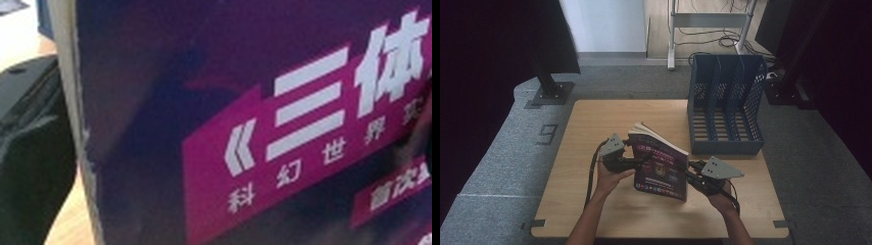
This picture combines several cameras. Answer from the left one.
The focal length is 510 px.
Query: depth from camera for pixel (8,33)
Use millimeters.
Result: I'd say 455 millimeters.
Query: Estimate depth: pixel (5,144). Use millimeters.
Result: Depth: 74 millimeters.
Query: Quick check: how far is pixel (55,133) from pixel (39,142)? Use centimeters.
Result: roughly 0.6 centimeters
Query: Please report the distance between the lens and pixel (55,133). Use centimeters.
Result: Estimated at 8.7 centimeters.
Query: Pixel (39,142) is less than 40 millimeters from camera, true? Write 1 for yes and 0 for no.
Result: 0
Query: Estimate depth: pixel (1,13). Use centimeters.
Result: I'd say 172.9 centimeters.
